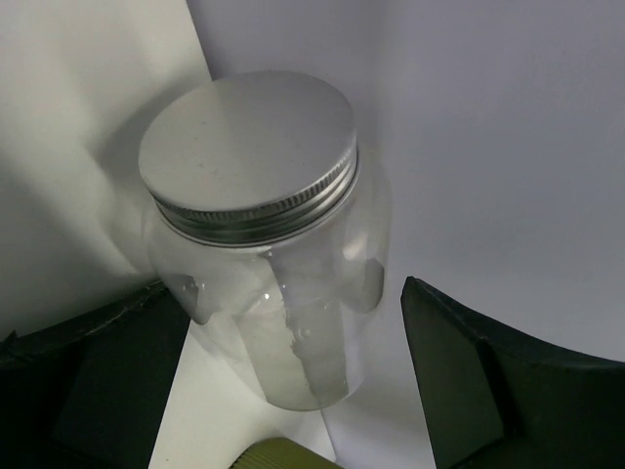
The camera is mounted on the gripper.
How much distance separates the camera from the spot at pixel (87, 267) (inches)? Answer in a sentence.
In this image, the depth of the spot at pixel (87, 267) is roughly 4.3 inches.

How much distance separates the camera from the spot at pixel (200, 364) (inches)? Answer in a sentence.
In this image, the depth of the spot at pixel (200, 364) is roughly 7.1 inches.

How much distance separates the camera from the spot at pixel (442, 378) (inches)? Answer in a sentence.
In this image, the depth of the spot at pixel (442, 378) is roughly 4.1 inches.

How much distance separates the camera from the spot at pixel (84, 259) (inches)? Answer in a sentence.
In this image, the depth of the spot at pixel (84, 259) is roughly 4.2 inches.

How much distance separates the camera from the spot at pixel (221, 374) (inches)? Answer in a sentence.
In this image, the depth of the spot at pixel (221, 374) is roughly 7.9 inches.

